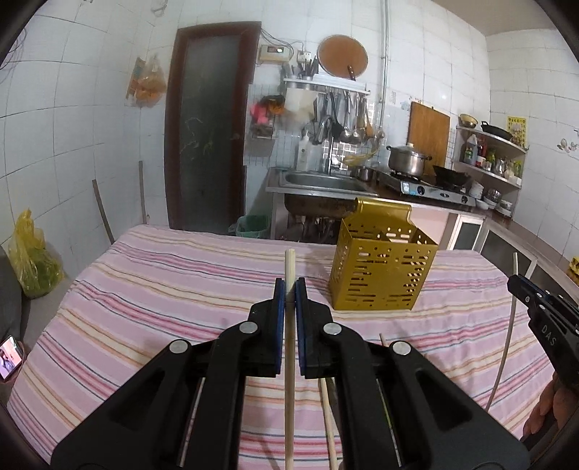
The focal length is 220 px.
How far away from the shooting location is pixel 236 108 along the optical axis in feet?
4.49

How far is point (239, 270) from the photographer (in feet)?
1.33

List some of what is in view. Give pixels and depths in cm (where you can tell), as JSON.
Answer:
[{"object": "yellow perforated utensil holder", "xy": [380, 269], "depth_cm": 31.0}, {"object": "sink counter", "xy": [318, 181]}, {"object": "wooden chopstick", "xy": [290, 266], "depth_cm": 12.7}, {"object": "pot", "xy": [409, 163], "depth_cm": 116.4}, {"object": "yellow bag", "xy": [31, 257]}, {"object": "pink striped cloth", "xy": [174, 289], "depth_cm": 32.8}]

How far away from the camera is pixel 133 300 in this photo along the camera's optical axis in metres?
0.28

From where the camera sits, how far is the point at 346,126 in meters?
1.35

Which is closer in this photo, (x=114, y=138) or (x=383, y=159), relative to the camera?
(x=114, y=138)

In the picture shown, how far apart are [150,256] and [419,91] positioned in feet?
6.55

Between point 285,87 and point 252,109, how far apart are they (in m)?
0.27

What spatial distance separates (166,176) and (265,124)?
871mm

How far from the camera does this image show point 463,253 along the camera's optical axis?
52.6cm

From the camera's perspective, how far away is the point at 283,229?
136.3 centimetres

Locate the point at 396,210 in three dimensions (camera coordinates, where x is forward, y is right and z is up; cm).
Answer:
(35.3, 18.4, 3.5)

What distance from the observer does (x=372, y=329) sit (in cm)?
29.9

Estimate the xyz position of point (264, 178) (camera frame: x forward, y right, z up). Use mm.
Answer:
(1576, -181, 372)

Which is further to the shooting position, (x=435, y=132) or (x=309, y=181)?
(x=435, y=132)

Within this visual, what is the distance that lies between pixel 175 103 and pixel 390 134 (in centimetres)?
163.0

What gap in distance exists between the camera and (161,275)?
0.35 meters
